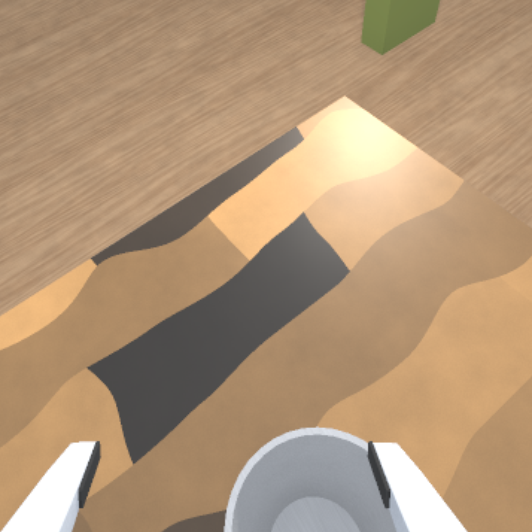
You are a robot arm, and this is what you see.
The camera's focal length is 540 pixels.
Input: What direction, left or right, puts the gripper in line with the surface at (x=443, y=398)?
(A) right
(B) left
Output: A
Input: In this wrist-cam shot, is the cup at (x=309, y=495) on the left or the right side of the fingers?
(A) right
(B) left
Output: A
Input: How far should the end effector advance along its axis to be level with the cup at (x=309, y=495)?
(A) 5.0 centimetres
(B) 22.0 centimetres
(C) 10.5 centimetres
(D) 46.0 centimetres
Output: C
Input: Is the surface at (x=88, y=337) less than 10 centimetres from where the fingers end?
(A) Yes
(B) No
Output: B
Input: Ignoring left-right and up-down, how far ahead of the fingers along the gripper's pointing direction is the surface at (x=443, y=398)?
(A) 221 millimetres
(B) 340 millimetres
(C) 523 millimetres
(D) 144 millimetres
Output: D
